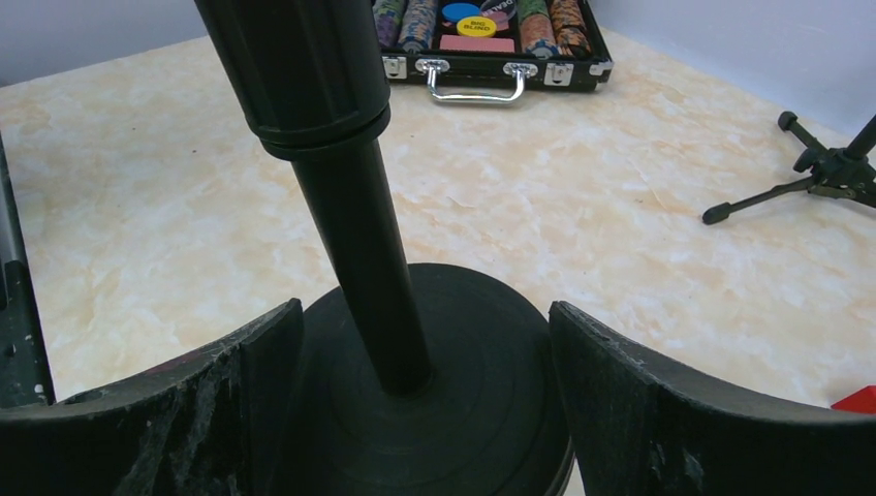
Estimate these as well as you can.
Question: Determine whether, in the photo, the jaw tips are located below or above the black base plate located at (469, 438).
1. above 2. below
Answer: 1.

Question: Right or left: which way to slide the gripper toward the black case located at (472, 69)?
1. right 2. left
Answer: 1.

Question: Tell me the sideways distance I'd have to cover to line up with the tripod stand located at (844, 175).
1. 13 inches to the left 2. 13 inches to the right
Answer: 2.

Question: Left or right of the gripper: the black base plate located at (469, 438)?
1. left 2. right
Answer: 2.

